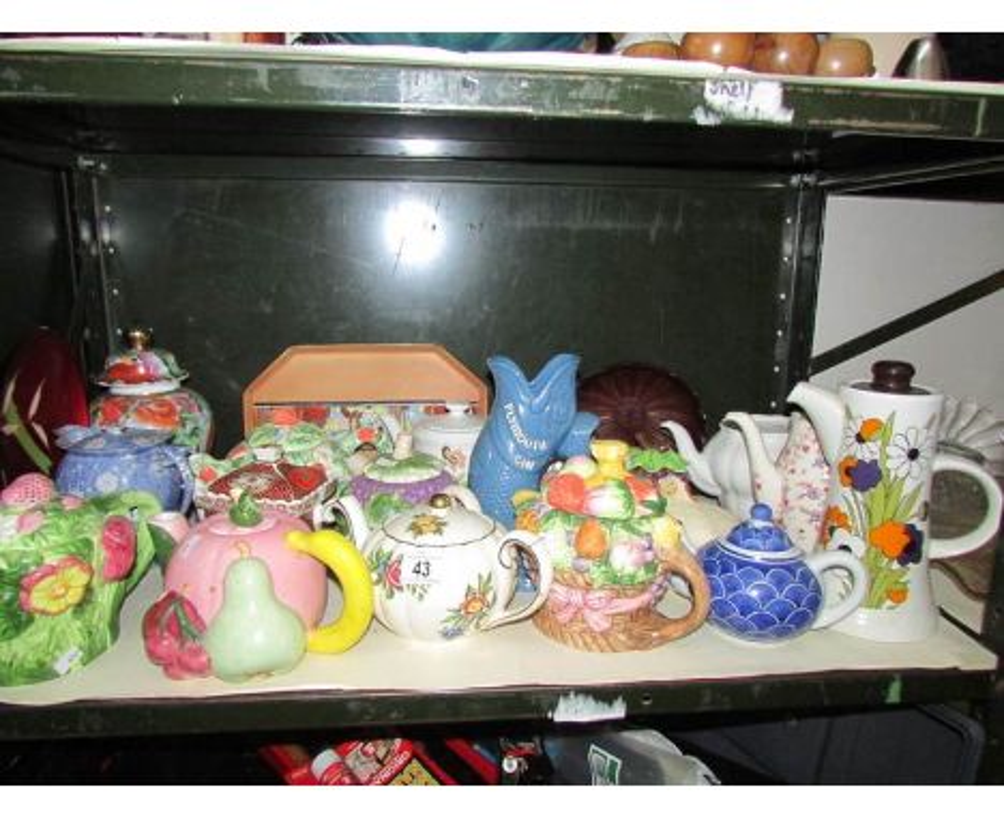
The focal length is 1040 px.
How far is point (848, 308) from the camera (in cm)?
169.0
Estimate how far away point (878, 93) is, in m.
0.946
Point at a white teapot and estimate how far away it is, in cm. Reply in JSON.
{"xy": [447, 572], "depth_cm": 103.5}
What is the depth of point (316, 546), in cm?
104.1
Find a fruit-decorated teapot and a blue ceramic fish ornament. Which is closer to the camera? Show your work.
Fruit-decorated teapot: pixel (254, 595), depth: about 100.3 cm
Blue ceramic fish ornament: pixel (526, 432), depth: about 118.3 cm
Compare the depths: 100.3 < 118.3
Answer: fruit-decorated teapot
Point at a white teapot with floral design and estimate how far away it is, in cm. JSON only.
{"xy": [889, 494], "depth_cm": 109.7}
